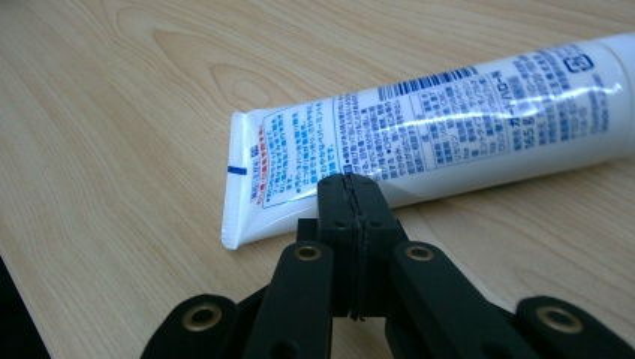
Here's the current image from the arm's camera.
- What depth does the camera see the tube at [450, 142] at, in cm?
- The depth is 10.3 centimetres.
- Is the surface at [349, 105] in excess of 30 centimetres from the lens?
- no
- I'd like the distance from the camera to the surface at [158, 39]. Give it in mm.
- Depth: 192 millimetres.
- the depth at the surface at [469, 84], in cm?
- The depth is 10.3 centimetres.
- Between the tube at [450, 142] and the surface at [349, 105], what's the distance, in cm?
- Around 3.8 centimetres, point to point.
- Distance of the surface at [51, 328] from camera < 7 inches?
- yes
